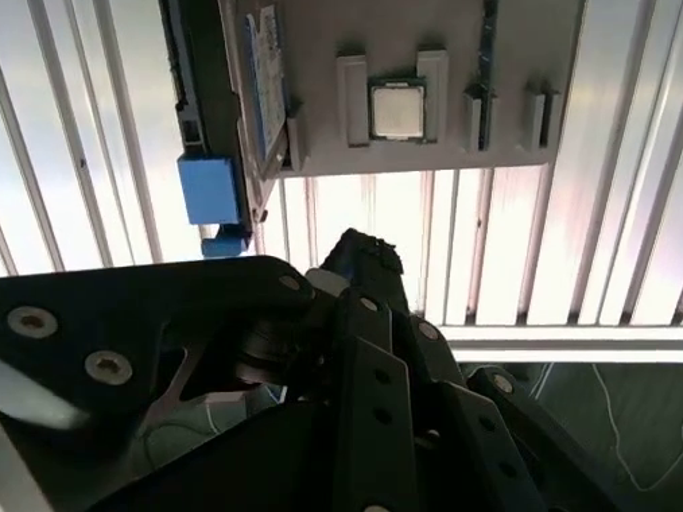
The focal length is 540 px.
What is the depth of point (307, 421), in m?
0.085
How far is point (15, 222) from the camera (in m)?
0.395
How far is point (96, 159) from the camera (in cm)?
36.7
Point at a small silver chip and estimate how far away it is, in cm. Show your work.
Location: (396, 103)
Endpoints: (398, 84), (398, 139)
Size in pixels = 139 - 84 = 55 px
Physical size: about 3.2 cm
Distance = focal length * physical size / size in pixels = 540 * 3.2 / 55 = 31.4 cm
